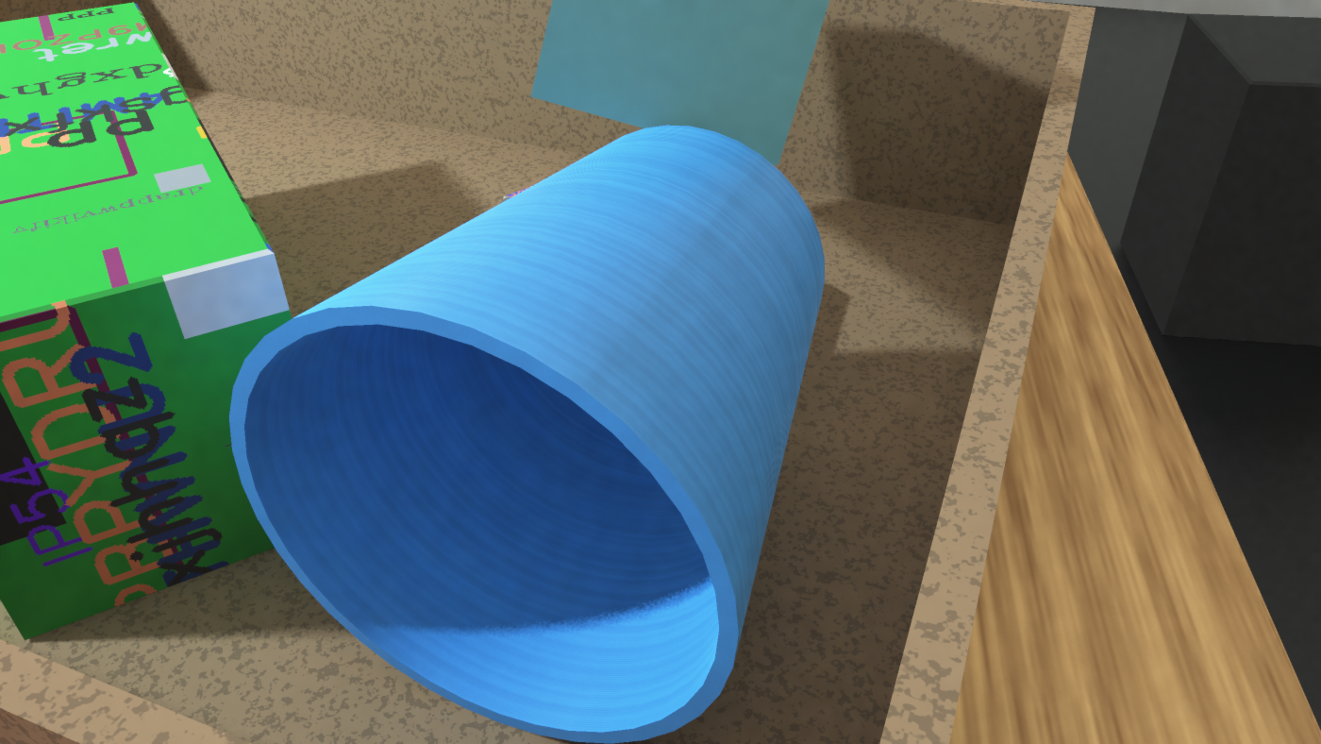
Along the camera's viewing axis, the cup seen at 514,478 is 22.0 centimetres out.
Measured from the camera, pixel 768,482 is 16.6 centimetres away.
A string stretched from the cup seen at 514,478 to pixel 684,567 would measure 4.6 centimetres.
